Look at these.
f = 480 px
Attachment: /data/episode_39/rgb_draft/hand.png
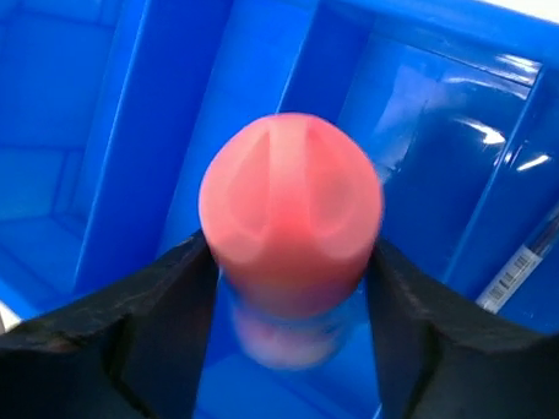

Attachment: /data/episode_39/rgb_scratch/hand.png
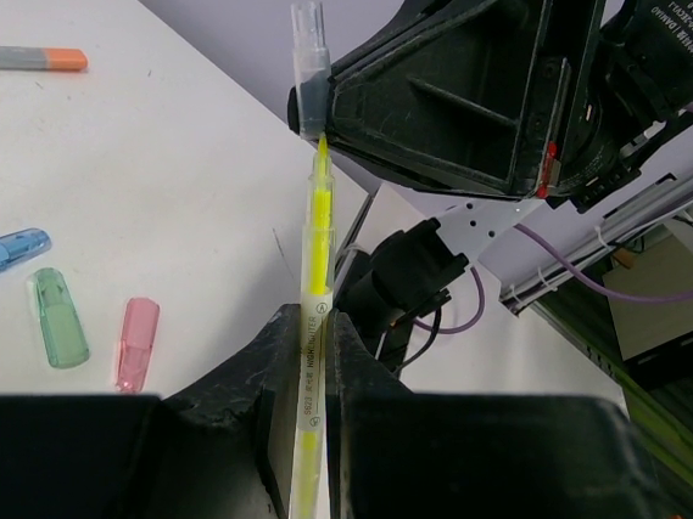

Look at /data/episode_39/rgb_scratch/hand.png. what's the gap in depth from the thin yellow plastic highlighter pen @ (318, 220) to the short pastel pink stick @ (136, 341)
Just about 0.256 metres.

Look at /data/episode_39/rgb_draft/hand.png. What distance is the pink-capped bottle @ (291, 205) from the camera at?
0.106 metres or so.

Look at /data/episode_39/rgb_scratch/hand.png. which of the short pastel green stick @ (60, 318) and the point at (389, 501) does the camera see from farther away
I'd go with the short pastel green stick @ (60, 318).

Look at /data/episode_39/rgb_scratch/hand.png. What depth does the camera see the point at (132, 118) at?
It's 0.538 metres away.

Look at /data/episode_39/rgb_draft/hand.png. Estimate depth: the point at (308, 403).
The point at (308, 403) sits about 0.236 metres away.

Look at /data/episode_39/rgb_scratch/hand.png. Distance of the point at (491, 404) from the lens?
It's roughly 0.034 metres from the lens.

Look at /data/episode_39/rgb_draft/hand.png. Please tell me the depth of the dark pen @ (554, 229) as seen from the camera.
0.187 metres from the camera.

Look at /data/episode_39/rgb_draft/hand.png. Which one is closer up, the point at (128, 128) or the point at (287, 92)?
The point at (287, 92) is closer to the camera.

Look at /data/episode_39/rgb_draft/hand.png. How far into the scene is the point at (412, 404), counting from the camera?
Its depth is about 0.077 metres.

